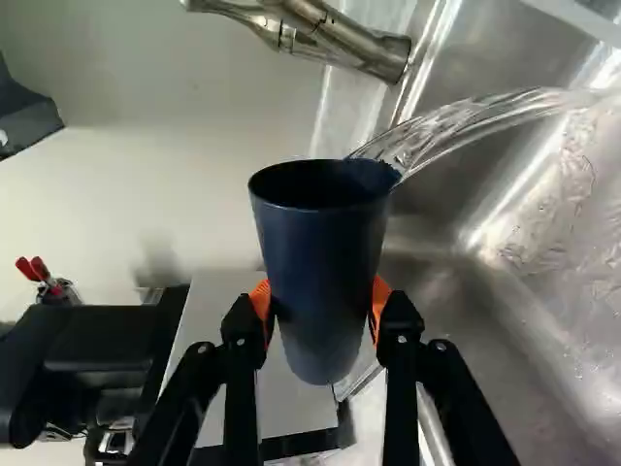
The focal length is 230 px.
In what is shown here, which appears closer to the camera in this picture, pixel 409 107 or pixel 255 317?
pixel 255 317

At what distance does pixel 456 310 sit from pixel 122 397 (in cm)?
68.9

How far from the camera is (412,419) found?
0.089 metres

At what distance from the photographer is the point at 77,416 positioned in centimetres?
47.6

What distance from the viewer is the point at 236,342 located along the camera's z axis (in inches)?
4.77

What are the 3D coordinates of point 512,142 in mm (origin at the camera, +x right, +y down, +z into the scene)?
(277, -144, 326)

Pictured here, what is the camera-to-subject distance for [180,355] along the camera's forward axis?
16.49 inches

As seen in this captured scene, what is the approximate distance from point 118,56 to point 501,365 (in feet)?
2.226

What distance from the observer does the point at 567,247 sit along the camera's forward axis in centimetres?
29.3

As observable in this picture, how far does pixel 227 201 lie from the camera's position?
0.528 m

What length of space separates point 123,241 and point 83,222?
3.25 inches

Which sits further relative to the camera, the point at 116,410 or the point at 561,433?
the point at 116,410

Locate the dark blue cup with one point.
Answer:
(320,261)

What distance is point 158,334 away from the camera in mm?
462

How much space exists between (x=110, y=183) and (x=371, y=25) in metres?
0.552

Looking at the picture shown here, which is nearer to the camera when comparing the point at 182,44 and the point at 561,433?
the point at 561,433

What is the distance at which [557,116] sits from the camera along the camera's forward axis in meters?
0.295

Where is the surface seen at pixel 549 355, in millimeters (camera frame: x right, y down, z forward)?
(290, 142, 284)
